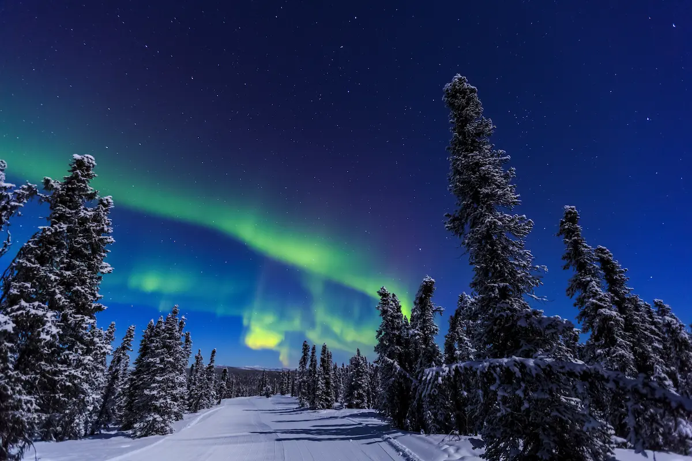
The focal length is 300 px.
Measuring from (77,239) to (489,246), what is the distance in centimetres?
2100

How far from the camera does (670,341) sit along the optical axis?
22.2 meters

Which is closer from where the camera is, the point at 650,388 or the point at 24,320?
the point at 650,388

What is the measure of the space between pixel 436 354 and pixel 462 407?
14.7ft

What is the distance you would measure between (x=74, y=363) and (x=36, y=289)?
4451 millimetres

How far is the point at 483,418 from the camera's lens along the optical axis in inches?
404

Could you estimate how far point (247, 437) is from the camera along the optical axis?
81.7 ft

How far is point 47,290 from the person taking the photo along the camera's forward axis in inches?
543

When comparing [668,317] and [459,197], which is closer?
[459,197]

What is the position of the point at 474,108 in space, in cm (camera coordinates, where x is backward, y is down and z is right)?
(-1358, -561, 590)

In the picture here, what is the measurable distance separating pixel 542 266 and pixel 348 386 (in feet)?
230

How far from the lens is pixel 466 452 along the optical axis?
13680 mm

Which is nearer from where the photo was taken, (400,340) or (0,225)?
(0,225)

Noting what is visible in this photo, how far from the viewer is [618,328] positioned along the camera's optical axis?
1811cm

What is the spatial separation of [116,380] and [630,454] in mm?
58069

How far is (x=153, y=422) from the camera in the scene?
27.8 m

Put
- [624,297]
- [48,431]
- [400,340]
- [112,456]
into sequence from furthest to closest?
[400,340], [624,297], [112,456], [48,431]

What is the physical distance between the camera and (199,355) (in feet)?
252

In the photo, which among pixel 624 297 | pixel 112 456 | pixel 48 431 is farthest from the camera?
pixel 624 297

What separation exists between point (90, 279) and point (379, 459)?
18875mm

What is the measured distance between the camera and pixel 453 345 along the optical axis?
29875 millimetres

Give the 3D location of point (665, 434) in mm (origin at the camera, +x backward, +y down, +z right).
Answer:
(-4555, 3146, 4926)

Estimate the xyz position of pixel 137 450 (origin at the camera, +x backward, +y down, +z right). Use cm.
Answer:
(-1908, 1426, -1348)
